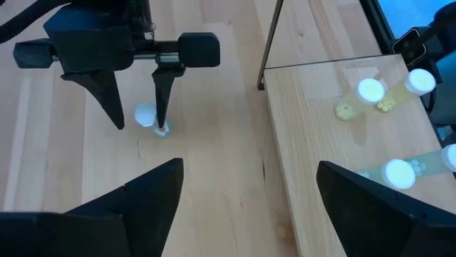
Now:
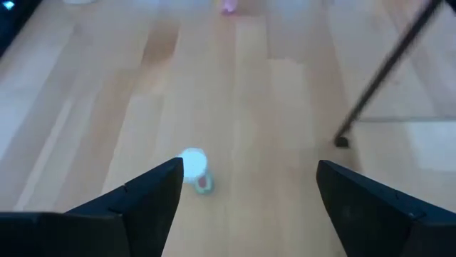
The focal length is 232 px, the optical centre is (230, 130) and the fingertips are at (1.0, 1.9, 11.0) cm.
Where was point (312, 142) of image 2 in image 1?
[242, 88]
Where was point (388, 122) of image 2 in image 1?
[286, 67]
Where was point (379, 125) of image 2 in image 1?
[281, 70]
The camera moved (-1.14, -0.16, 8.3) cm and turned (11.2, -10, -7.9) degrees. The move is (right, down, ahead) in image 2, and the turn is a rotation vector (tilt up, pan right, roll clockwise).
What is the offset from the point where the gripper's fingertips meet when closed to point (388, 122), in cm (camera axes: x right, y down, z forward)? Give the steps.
Same point in image 1: (286, 67)
Lens distortion: small
Corrected for the turn = (286, 67) rotated by (-11.2, 10, 7.9) degrees = (334, 123)
Parallax in x = 334 − 388 = -54 px
Pixels from centre = 334 − 230 = 104 px
Depth = (focal length × move right − pixels from centre × move ahead) ÷ parallax = (232 × (-1.14) − 104 × 8.3) ÷ (-54) = (-264.48 − 863.2) ÷ (-54) = -1127.68 ÷ (-54) = 20.9 cm
Right of the camera ≈ 14.5 cm
Down from the camera ≈ -0.7 cm
From the fingertips = (right, down, depth) − fingertips = (14.5, -0.7, 20.9) − (1.0, 1.9, 11.0) = (13.5, -2.6, 9.9) cm
Is that point where the fingertips would close? no
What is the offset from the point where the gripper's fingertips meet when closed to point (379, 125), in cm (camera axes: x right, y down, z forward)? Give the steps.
Same point in image 1: (281, 70)
Lens distortion: small
Corrected for the turn = (281, 70) rotated by (-11.2, 10, 7.9) degrees = (328, 125)
Parallax in x = 328 − 379 = -51 px
Pixels from centre = 328 − 230 = 98 px
Depth = (focal length × move right − pixels from centre × move ahead) ÷ parallax = (232 × (-1.14) − 98 × 8.3) ÷ (-51) = (-264.48 − 813.4) ÷ (-51) = -1077.88 ÷ (-51) = 21.1 cm
Right of the camera ≈ 13.7 cm
Down from the camera ≈ -0.5 cm
From the fingertips = (right, down, depth) − fingertips = (13.7, -0.5, 21.1) − (1.0, 1.9, 11.0) = (12.7, -2.4, 10.1) cm
Is that point where the fingertips would close? no
